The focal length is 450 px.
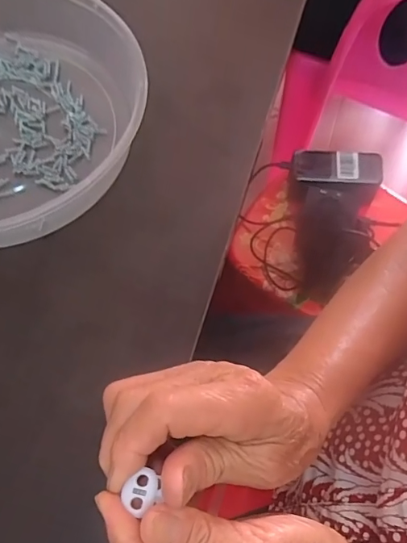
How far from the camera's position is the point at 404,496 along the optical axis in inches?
9.04

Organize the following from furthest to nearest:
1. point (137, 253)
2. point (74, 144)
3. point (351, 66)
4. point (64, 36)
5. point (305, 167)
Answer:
point (351, 66) > point (305, 167) > point (64, 36) > point (74, 144) > point (137, 253)

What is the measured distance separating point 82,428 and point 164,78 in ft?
0.933

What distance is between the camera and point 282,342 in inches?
18.39

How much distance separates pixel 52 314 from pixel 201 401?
0.536ft

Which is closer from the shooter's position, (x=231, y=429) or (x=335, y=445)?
(x=231, y=429)

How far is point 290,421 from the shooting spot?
0.652 feet

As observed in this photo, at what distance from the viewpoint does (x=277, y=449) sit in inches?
7.66

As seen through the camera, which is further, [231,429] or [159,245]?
[159,245]

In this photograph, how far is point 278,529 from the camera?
178 millimetres

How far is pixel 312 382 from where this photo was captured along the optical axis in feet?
0.828

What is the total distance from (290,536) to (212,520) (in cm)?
3.6

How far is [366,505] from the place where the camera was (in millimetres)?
266

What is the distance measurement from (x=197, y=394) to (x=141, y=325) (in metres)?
0.129

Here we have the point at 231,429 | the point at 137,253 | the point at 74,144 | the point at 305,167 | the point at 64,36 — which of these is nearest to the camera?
the point at 231,429

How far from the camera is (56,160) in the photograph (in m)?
0.385

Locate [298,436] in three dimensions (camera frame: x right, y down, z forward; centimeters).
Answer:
(4.6, 7.9, 20.6)

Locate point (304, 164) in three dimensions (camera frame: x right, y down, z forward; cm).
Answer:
(14.8, -13.7, 74.8)

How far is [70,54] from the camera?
1.463ft

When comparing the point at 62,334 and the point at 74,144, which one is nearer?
the point at 62,334

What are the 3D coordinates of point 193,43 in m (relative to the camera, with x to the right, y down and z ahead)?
(-0.009, -0.172, 0.452)

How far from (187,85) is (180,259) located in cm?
16.1

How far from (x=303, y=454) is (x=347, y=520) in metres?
0.100
